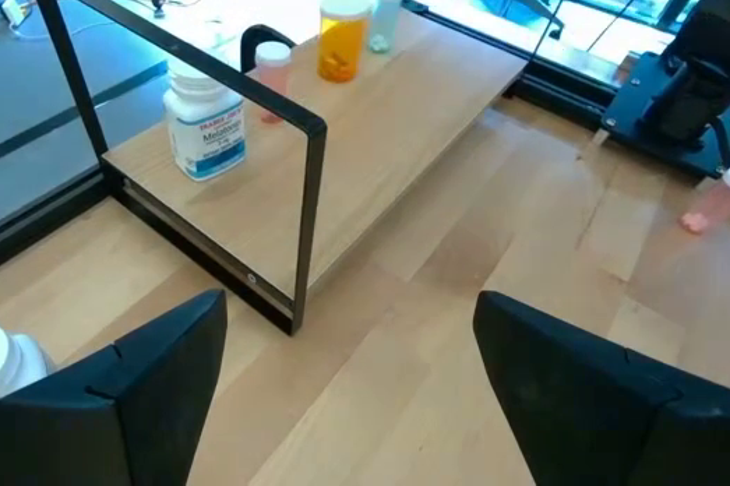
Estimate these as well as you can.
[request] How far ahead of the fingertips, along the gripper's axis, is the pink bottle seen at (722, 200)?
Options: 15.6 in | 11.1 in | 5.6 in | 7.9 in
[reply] 11.1 in
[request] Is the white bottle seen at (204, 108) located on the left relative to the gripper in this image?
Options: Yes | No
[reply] Yes
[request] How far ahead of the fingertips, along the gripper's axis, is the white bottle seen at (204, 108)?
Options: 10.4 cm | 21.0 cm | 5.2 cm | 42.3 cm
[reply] 21.0 cm
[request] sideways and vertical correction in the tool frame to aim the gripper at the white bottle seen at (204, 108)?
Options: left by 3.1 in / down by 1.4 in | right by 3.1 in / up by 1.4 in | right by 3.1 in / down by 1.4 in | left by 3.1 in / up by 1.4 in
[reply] left by 3.1 in / up by 1.4 in
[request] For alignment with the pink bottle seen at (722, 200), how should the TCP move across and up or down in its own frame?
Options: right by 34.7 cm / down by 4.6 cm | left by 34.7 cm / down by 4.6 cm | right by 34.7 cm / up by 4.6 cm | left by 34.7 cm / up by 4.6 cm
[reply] right by 34.7 cm / down by 4.6 cm
